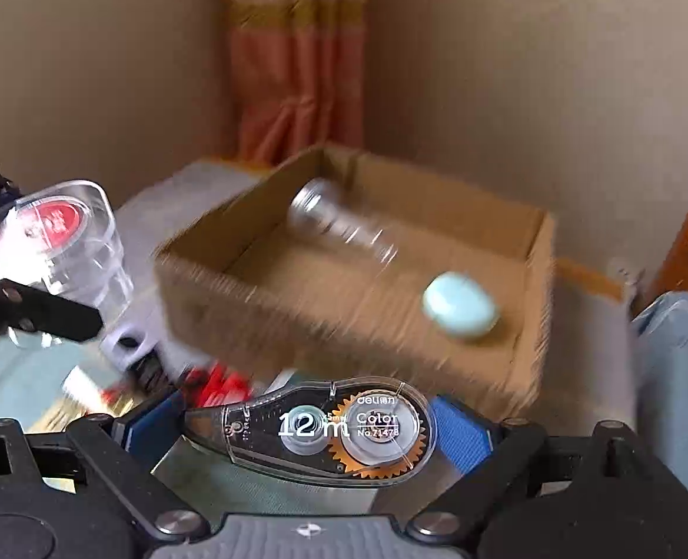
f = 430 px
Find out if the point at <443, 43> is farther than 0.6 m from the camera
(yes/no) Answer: Yes
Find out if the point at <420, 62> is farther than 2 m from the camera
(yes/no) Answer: No
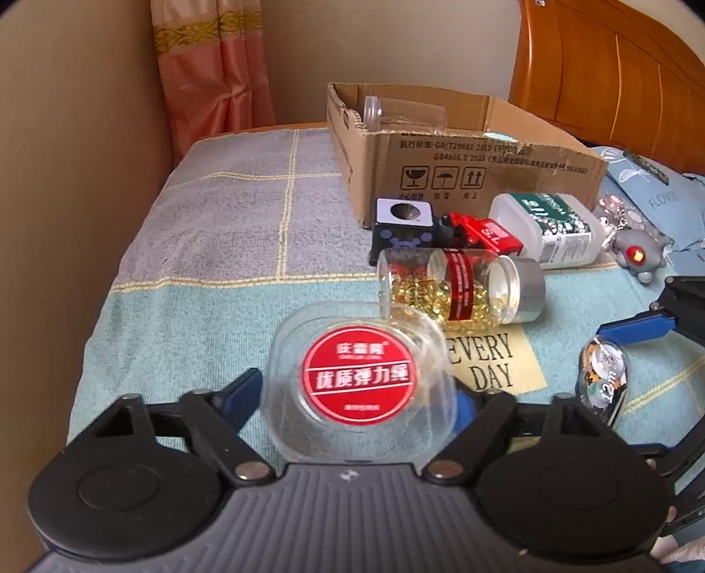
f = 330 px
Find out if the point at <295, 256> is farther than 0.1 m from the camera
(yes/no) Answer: Yes
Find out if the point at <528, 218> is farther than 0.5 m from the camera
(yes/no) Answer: No
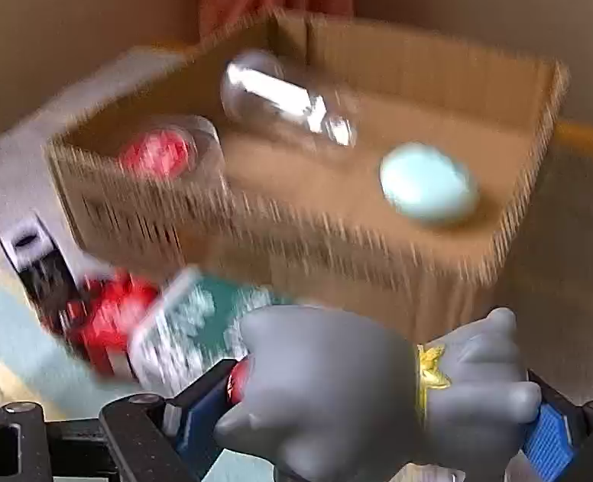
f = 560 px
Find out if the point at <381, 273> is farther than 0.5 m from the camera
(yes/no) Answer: No
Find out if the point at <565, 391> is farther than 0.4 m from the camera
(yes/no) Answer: No
